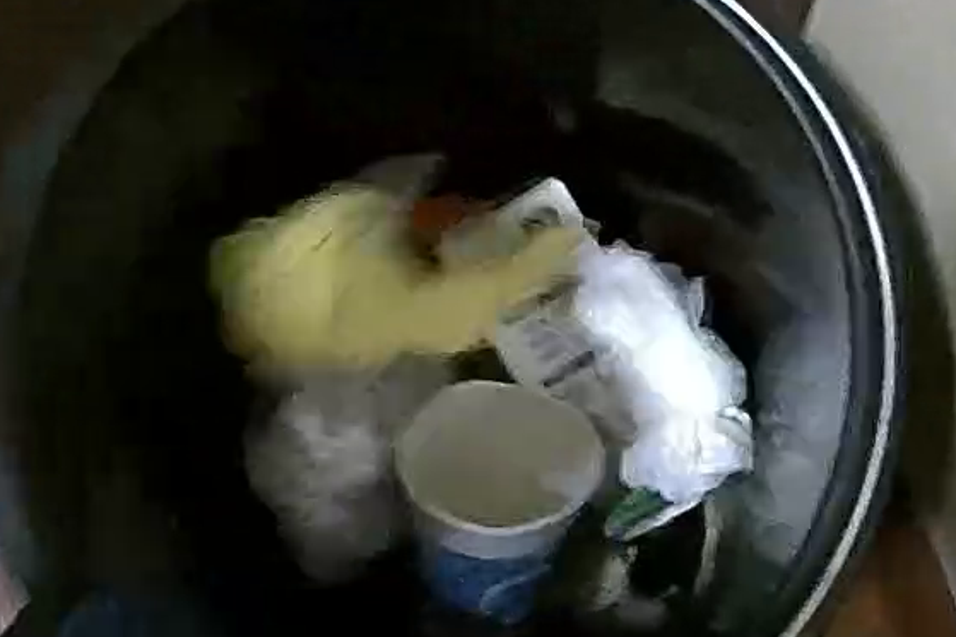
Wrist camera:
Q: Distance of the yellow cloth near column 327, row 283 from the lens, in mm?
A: Its depth is about 339 millimeters.
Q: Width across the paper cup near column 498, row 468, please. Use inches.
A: 2.5 inches, roughly.
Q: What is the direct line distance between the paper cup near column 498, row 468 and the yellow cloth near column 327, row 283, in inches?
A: It's about 3.3 inches.
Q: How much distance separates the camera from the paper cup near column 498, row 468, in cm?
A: Looks like 35.2 centimeters.
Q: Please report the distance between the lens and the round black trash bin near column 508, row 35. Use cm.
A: About 33.4 centimeters.
